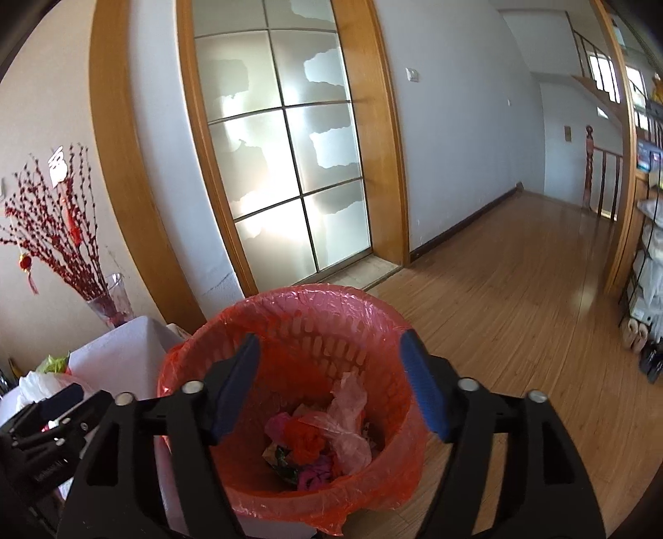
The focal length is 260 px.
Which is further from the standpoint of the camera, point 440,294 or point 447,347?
point 440,294

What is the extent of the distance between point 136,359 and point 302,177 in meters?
1.272

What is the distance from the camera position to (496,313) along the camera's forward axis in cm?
112.0

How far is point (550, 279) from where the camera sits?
1214 millimetres

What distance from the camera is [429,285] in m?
1.447

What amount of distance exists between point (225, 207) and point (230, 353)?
2.353 feet

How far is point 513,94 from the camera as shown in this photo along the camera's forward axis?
2.034 metres

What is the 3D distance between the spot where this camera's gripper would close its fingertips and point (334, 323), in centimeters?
22.6

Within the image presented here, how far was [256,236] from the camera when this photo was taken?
4.369 ft

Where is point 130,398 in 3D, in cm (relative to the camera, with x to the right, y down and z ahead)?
(-6.5, 4.2, 5.6)

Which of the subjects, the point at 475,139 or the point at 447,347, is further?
the point at 475,139

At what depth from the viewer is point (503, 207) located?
2.335m

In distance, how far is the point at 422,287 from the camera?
4.751 ft

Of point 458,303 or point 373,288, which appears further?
point 373,288

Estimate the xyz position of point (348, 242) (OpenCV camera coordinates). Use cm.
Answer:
(11.8, -18.1, 172.9)

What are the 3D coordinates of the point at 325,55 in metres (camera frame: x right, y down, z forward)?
(-0.031, -1.273, 1.126)

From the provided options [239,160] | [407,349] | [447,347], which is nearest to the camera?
[407,349]

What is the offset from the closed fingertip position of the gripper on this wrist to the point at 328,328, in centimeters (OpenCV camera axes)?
(-0.5, 4.9, 23.4)

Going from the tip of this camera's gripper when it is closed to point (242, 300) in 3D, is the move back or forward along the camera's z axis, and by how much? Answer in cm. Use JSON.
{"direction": "forward", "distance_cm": 21.1}

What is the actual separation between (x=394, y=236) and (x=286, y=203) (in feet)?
2.316

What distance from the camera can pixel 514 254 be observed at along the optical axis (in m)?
1.544

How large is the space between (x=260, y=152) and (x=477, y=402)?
4.422 feet

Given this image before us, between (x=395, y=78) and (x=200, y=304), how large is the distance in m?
1.532

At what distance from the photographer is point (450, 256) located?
5.522ft

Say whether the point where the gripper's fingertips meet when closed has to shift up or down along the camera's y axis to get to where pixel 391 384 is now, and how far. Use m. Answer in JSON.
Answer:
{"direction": "down", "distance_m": 0.109}

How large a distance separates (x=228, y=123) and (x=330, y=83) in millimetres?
666

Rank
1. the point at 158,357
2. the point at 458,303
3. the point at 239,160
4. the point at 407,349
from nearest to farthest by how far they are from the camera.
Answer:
1. the point at 407,349
2. the point at 158,357
3. the point at 239,160
4. the point at 458,303
